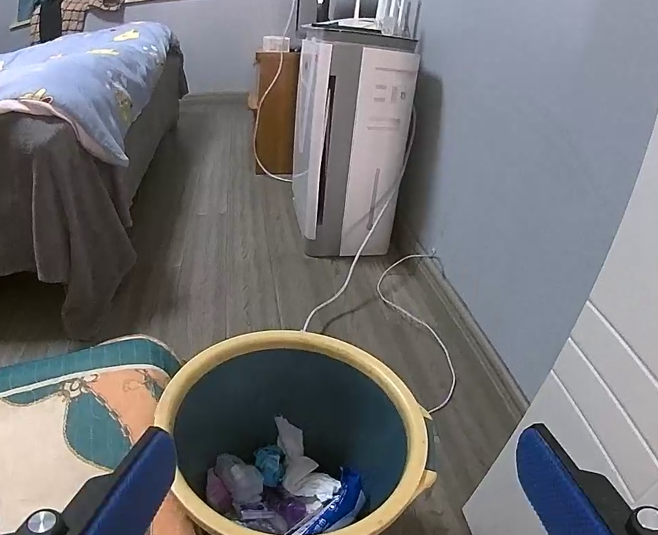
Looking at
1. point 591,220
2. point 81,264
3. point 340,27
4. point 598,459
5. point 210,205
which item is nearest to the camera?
point 598,459

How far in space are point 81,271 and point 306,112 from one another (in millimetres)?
669

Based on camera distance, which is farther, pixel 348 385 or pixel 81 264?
pixel 81 264

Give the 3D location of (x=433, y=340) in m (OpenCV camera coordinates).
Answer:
(0.226, 0.156, 0.894)

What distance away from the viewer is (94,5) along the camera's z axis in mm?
2306

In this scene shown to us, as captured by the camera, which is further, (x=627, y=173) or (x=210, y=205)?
(x=210, y=205)

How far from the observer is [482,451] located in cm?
64.9

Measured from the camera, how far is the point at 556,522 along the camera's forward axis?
7.5 cm

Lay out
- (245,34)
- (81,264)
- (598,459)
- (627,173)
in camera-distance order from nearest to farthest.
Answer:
(598,459) < (627,173) < (81,264) < (245,34)

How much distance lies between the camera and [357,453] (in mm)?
488

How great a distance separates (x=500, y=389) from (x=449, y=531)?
0.30 metres

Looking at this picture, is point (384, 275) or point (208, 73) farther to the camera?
point (208, 73)

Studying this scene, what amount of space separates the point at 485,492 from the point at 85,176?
0.91 m

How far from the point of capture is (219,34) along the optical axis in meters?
2.73

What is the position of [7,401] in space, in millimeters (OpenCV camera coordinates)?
(-381, 142, 375)

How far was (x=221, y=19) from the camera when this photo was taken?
2.67 m

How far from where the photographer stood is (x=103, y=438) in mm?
360

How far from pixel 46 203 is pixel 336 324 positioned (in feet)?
2.16

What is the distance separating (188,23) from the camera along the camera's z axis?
2.63 meters

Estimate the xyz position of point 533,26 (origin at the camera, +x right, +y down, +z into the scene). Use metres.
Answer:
(0.336, -0.420, 0.578)

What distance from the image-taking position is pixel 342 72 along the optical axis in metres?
0.90

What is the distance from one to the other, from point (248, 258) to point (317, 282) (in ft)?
0.69

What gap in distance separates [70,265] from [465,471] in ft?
2.75
